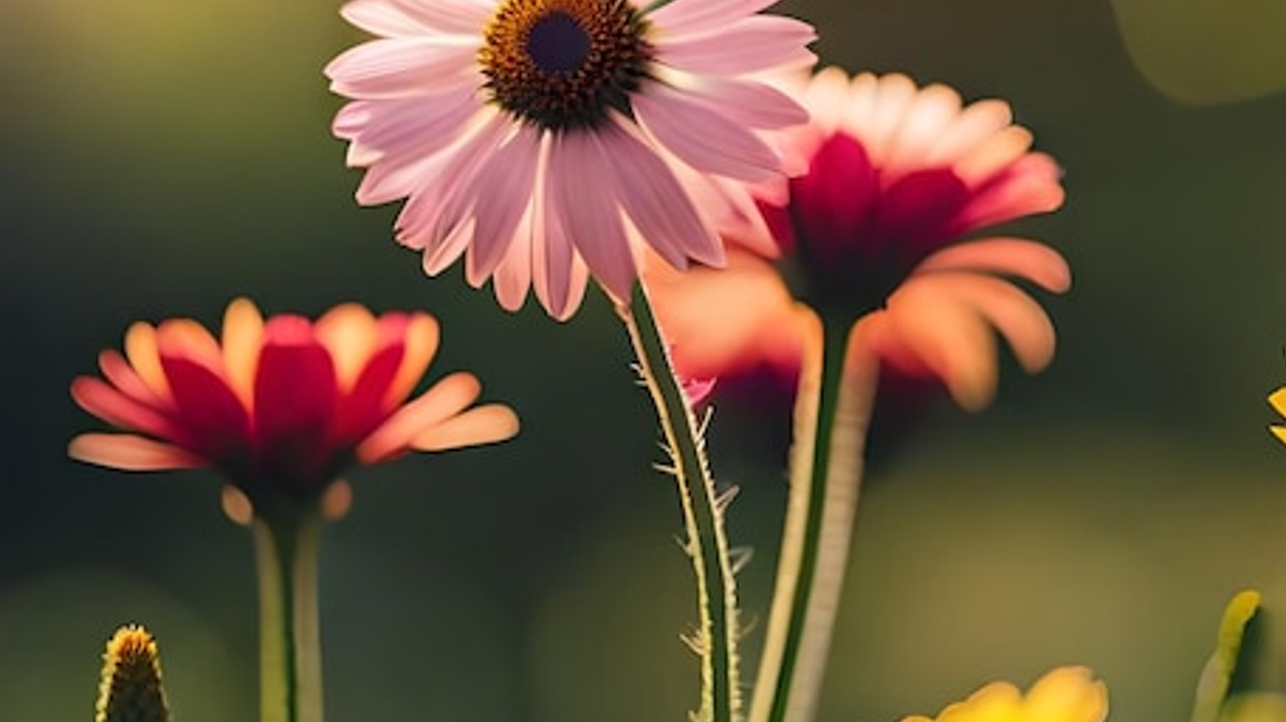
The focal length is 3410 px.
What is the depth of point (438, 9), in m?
0.44
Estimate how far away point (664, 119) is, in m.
0.42
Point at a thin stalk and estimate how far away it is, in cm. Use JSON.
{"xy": [805, 568], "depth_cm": 43.6}
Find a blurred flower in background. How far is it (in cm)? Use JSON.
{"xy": [277, 396], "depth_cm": 46.3}
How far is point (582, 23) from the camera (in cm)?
42.3
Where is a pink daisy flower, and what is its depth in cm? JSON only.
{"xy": [568, 77], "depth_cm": 42.7}
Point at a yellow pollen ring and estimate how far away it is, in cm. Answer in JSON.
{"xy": [565, 52], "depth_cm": 42.4}
